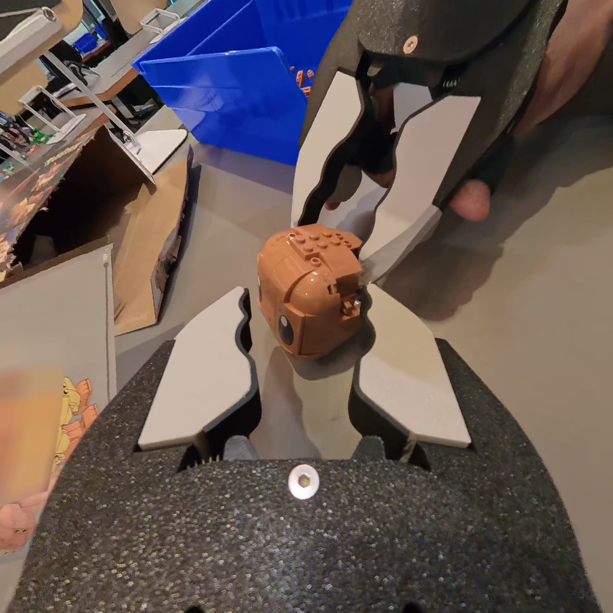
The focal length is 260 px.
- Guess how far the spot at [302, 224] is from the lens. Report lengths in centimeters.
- 15.5 cm
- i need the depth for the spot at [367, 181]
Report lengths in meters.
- 0.228 m
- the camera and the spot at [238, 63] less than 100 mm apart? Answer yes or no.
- no
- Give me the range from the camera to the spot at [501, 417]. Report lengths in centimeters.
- 6.5 cm
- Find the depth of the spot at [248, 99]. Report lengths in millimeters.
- 228 mm
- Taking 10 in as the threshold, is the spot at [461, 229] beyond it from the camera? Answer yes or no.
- no
